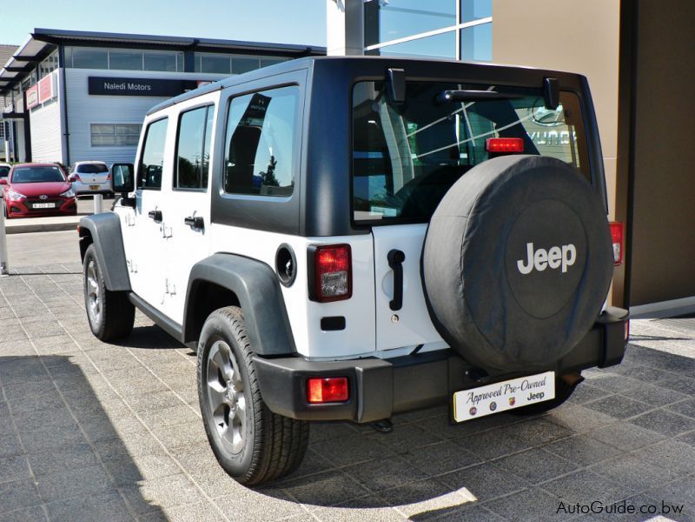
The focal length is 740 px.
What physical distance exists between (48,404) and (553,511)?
3087 millimetres

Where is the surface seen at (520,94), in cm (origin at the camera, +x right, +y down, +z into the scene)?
(82, -79, 348)

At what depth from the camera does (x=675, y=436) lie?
3.93 m

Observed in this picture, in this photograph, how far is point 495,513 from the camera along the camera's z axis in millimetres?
3090

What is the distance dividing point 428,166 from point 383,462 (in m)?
1.48

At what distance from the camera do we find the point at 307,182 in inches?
115

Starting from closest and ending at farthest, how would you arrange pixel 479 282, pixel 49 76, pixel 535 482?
1. pixel 479 282
2. pixel 535 482
3. pixel 49 76

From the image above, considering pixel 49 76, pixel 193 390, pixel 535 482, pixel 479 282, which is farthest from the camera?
pixel 49 76

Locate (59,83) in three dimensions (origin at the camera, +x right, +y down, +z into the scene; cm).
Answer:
(-1458, -899, 3731)

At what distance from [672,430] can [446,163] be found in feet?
6.72

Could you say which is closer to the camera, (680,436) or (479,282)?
(479,282)

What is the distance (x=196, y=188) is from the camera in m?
4.05

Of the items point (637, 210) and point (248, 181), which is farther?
point (637, 210)

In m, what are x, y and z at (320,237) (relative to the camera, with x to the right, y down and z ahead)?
(-0.11, -0.09, 2.90)

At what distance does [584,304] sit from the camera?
119 inches

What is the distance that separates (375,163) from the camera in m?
3.02

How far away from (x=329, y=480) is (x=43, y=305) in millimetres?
5352

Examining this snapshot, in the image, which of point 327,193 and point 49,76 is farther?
point 49,76

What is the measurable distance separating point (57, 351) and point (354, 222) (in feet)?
12.5

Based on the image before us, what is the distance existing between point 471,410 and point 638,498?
87 centimetres

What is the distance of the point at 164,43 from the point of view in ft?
128

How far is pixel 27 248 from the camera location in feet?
43.8

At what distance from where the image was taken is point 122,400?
4617 mm
